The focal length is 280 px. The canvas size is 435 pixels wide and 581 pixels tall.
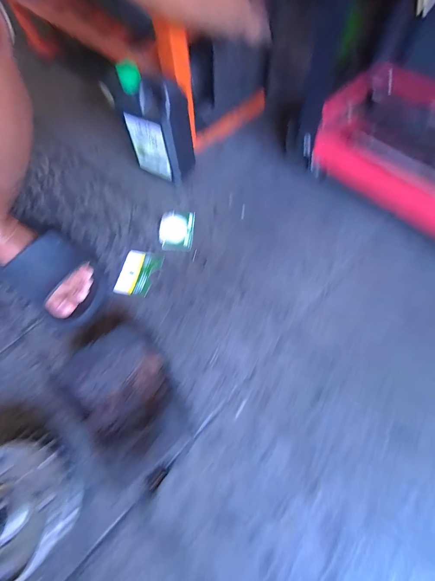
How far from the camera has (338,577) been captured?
0.296 meters

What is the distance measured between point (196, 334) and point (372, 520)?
306 mm

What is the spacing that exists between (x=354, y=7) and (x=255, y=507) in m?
0.647

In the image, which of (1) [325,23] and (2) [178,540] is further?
(1) [325,23]

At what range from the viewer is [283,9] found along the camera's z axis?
0.468 m

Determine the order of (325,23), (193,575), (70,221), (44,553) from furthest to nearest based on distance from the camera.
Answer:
(70,221), (325,23), (193,575), (44,553)

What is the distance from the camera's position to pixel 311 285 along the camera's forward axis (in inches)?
17.89

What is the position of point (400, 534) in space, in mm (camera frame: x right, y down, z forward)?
(205, 273, 310)

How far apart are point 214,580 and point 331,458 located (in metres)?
0.184

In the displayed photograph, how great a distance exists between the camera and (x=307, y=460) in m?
0.339

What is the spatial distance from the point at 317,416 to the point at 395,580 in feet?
0.551

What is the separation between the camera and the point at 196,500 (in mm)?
336

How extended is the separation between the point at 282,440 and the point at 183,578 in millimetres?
179

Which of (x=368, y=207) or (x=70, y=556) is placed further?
(x=368, y=207)

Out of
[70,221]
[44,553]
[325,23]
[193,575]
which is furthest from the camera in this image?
[70,221]

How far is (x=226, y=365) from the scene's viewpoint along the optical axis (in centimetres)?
40.5

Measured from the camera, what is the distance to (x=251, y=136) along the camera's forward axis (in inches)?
24.15

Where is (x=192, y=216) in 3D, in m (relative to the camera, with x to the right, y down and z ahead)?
(-0.047, -0.139, 0.521)

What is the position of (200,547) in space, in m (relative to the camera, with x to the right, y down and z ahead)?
(-0.020, 0.294, 0.317)

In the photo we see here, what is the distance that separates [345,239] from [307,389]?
0.822 ft

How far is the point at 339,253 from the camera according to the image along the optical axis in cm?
45.6

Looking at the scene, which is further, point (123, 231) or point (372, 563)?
point (123, 231)

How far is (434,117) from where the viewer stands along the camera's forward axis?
505 millimetres
